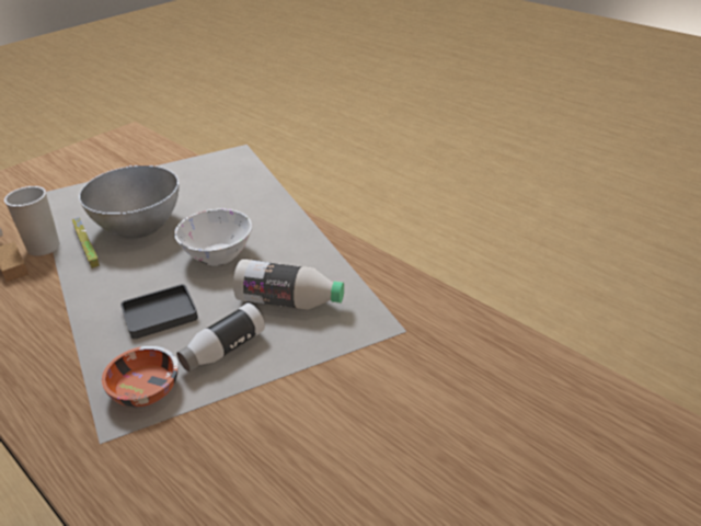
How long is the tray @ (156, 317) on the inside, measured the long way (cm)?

9

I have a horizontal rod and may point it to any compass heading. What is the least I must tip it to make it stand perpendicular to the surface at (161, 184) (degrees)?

24

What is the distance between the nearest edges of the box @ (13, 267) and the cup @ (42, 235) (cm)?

1

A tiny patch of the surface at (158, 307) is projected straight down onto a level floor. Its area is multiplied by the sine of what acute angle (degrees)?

90

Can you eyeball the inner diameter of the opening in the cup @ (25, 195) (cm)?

6

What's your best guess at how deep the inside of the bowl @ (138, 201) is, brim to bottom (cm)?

7

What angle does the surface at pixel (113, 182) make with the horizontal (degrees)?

73

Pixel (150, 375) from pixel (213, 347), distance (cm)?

9

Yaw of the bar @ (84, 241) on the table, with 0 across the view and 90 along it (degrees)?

61

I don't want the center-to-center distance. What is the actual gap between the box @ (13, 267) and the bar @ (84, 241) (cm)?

9

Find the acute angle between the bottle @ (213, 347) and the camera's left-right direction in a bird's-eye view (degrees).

45

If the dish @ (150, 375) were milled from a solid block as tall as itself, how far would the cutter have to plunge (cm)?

2

